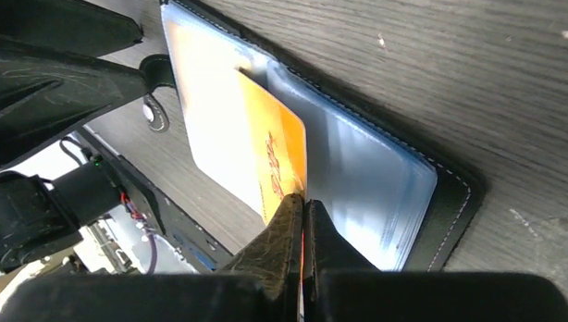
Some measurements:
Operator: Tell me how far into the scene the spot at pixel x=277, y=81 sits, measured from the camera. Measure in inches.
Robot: Approx. 5.6 in
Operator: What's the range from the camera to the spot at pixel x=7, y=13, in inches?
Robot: Approx. 7.8 in
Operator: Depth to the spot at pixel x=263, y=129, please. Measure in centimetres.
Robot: Approx. 15.9 cm
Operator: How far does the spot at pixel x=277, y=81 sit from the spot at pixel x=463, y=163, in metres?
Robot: Approx. 0.069 m
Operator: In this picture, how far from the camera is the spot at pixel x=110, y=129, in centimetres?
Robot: Approx. 42.0 cm
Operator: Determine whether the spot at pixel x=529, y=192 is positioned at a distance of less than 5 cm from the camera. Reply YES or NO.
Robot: NO
